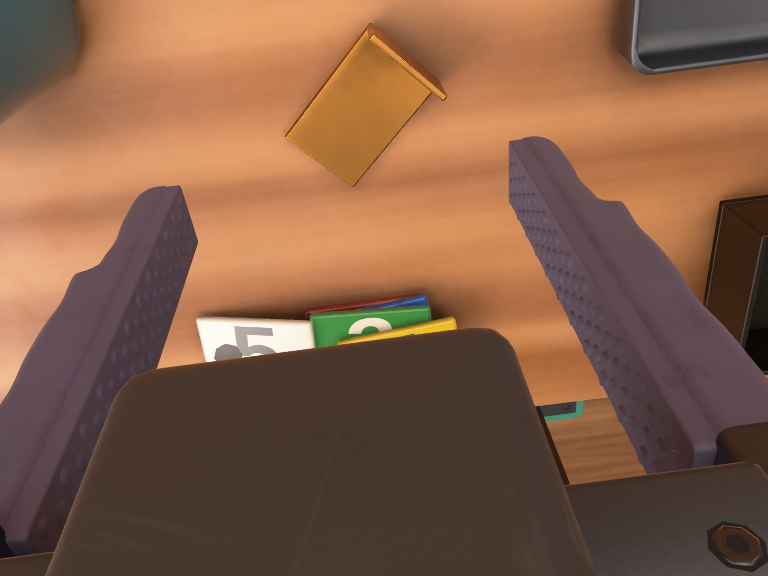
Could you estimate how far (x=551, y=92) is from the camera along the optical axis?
283 mm

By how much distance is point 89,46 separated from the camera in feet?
0.862

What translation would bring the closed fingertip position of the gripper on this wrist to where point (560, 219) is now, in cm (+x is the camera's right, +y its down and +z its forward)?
(4.3, 1.1, -4.0)

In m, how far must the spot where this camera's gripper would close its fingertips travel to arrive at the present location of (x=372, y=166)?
0.133

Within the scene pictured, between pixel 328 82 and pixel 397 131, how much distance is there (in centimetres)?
3.6

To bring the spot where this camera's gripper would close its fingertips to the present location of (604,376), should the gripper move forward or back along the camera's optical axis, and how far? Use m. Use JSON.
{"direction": "back", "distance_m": 0.058}

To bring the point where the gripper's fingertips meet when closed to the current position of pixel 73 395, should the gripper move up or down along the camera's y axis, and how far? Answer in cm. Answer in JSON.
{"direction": "down", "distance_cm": 4.1}

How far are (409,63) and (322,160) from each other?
0.062 m

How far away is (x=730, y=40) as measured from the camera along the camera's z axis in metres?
0.272

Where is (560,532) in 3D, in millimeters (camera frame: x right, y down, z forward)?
(10, 13, 36)

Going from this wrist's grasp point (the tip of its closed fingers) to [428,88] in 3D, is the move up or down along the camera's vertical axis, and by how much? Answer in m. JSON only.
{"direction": "up", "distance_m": 0.053}

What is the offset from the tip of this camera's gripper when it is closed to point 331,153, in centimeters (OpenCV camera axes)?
(-1.4, -3.5, 12.2)

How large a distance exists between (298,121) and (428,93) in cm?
5.6

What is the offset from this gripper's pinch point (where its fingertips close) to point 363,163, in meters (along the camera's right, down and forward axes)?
(0.000, -0.031, 0.125)

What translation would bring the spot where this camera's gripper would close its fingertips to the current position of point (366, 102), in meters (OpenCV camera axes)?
(0.001, -0.054, 0.111)

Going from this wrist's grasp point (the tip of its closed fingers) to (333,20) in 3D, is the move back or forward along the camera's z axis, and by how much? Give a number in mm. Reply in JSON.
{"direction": "forward", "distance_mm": 96}

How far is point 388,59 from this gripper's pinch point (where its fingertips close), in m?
0.124

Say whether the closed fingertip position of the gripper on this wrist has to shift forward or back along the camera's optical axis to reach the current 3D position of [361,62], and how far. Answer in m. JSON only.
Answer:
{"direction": "forward", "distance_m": 0.103}

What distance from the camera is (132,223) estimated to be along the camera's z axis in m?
0.146

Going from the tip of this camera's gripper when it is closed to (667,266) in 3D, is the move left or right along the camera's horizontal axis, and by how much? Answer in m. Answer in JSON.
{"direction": "right", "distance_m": 0.056}
